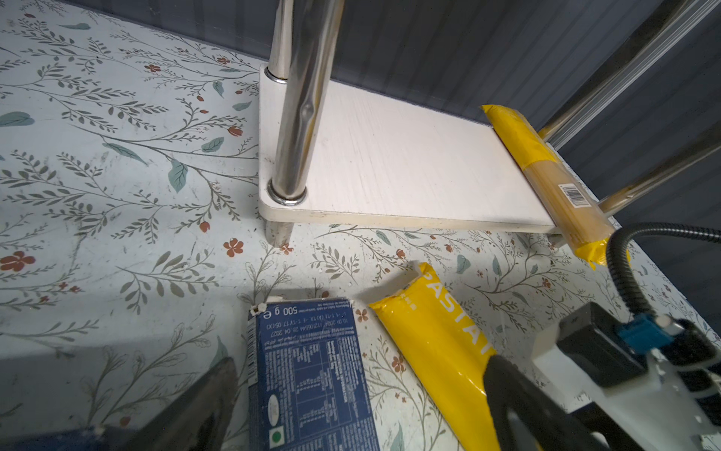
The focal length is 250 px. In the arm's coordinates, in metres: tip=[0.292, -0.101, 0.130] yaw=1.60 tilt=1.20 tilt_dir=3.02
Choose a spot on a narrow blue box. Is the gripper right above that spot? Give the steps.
Narrow blue box: pixel (312, 375)
Spot straight below the gripper: (312, 401)
Error right in the image ≈ -0.002 m
Error up in the image ≈ 0.013 m
Image right, in the arm's axes = (cos(yaw), sin(yaw)) = (cos(1.60), sin(1.60)) = (-0.029, 1.000)
Image up, in the arm's axes = (-sin(yaw), cos(yaw)) = (-1.000, -0.029)
Move = error right · image right + error up · image up = -0.002 · (-0.029, 1.000) + 0.013 · (-1.000, -0.029) = (-0.013, -0.002) m
Target = tip + move = (0.292, -0.101) + (-0.013, -0.002) = (0.279, -0.103) m
Length of the move = √((-0.013)² + (-0.002)²) = 0.013 m
Lined up (within 0.02 m)? 0.013 < 0.02, so yes
